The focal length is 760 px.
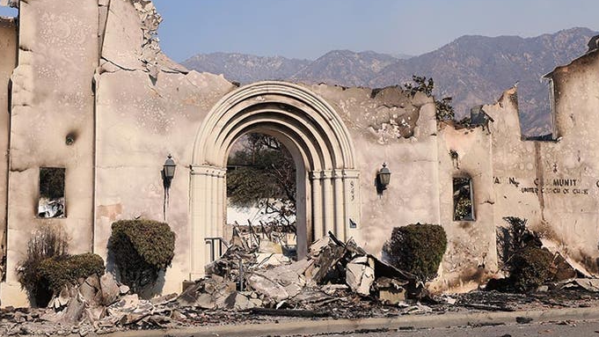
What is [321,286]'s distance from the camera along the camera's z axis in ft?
47.2

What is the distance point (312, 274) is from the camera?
14505 mm

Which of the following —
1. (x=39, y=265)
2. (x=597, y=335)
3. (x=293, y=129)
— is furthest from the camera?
(x=293, y=129)

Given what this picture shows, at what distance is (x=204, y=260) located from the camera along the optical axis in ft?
49.9

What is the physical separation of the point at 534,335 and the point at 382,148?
21.3 feet

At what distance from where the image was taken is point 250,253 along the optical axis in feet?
49.5

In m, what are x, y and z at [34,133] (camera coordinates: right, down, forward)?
(-5.16, -0.68, 14.34)

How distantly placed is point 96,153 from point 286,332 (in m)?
5.57

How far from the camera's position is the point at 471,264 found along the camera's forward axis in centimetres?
1734

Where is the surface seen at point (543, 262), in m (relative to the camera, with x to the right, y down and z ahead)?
(4.99, 1.93, 16.32)

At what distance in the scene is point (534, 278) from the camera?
16.3 meters

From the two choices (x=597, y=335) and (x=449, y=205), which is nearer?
(x=597, y=335)

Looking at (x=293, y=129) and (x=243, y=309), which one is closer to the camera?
(x=243, y=309)

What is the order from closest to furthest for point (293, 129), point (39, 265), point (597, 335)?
point (597, 335)
point (39, 265)
point (293, 129)

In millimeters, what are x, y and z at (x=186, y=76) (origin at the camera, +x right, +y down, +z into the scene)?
(-2338, -1886, 15403)

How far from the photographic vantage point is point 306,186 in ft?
55.5

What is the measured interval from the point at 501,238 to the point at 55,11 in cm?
1120

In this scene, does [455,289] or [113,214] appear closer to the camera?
[113,214]

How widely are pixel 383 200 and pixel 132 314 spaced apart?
22.4ft

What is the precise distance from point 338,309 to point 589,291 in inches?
234

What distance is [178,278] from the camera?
14.9 metres

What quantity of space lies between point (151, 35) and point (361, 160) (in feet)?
17.1

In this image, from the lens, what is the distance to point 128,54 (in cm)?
1506
